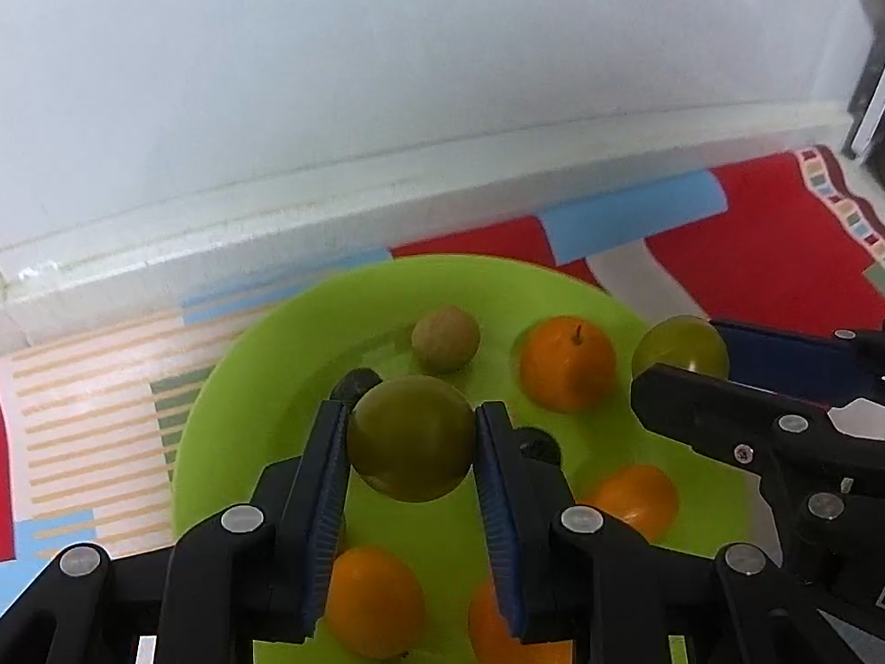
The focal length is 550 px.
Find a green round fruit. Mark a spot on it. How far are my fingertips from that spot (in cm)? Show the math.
Where the fingertips would meet: at (409, 420), depth ~ 13.1 cm
Green round fruit: at (409, 430), depth ~ 10.5 cm
Ahead = object depth - fingertip depth = 10.5 - 13.1 = -2.6 cm
Right of the fingertips ~ 0.0 cm
Down from the fingertips ~ -0.4 cm
Straight-line distance = sqrt(ahead**2 + right**2 + down**2) = sqrt((-2.6)**2 + 0.0**2 + (-0.4)**2) = 2.6 cm
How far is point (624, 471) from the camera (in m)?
0.175
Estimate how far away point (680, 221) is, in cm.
31.8
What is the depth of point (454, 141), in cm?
26.7
